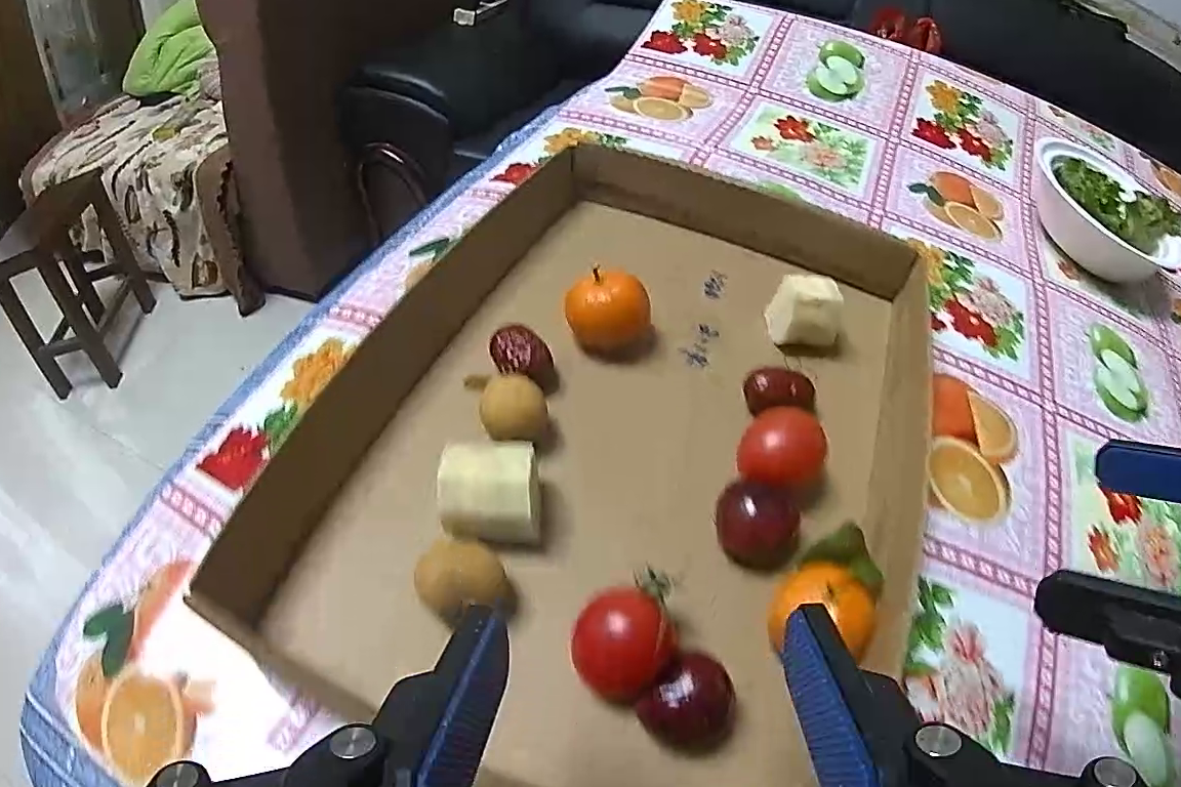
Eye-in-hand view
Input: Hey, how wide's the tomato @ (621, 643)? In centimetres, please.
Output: Approximately 3.3cm.
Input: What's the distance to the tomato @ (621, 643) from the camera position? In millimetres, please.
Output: Approximately 171mm.
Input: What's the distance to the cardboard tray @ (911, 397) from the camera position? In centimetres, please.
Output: 25.2cm, roughly.
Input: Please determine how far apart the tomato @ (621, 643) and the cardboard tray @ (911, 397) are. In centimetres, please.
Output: I'd say 16.4cm.
